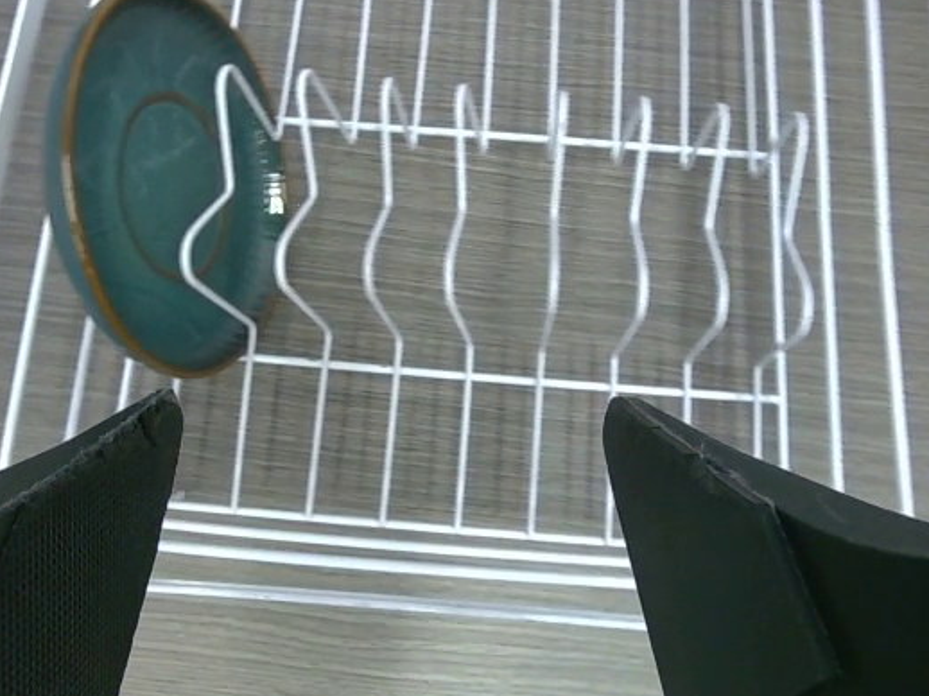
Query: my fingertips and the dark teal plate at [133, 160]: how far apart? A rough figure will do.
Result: It measures 0.15 metres.
